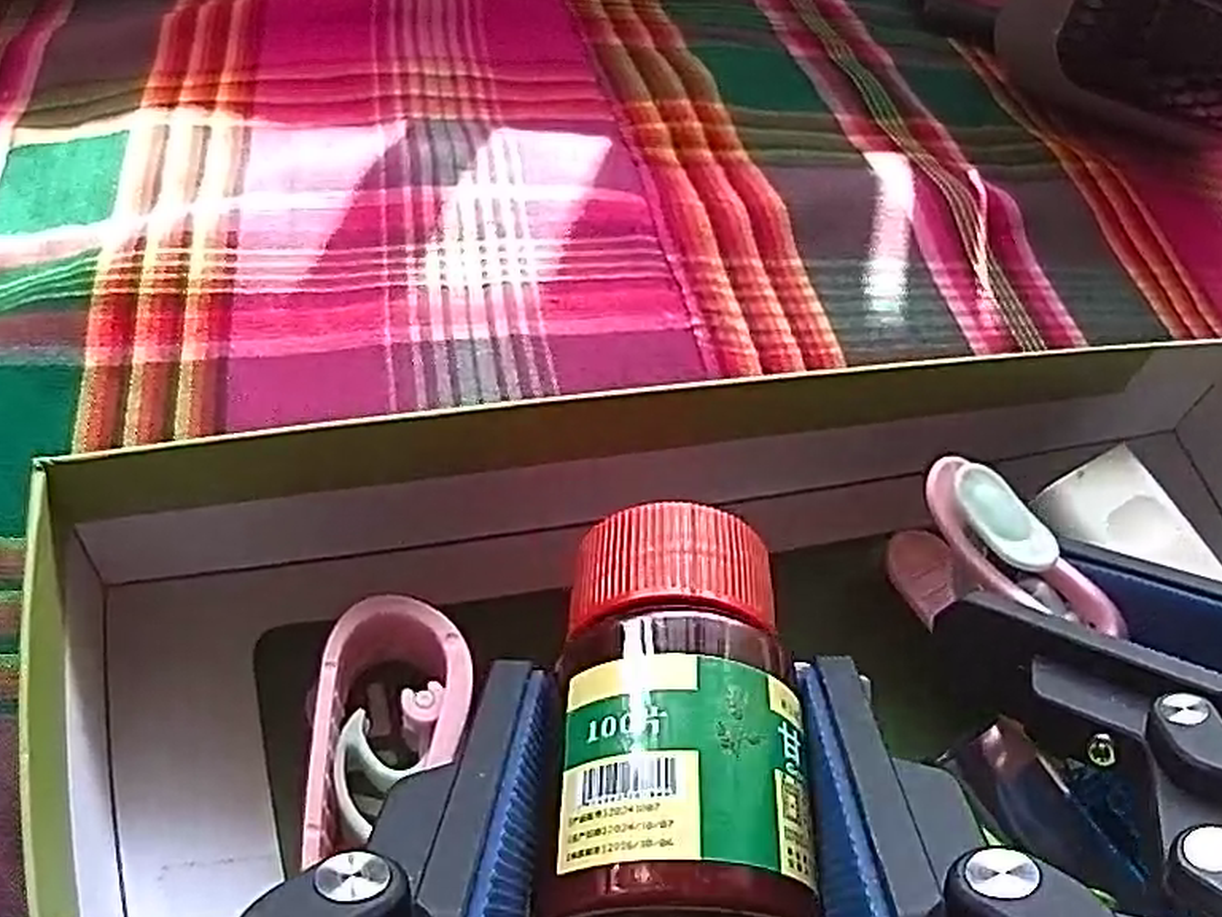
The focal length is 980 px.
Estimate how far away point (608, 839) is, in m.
0.093
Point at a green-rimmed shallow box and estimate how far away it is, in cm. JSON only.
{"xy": [193, 809], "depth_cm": 12.6}
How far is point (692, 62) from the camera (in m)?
0.278
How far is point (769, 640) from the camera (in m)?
0.114
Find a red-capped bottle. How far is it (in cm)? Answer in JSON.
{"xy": [680, 873], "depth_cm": 8.9}
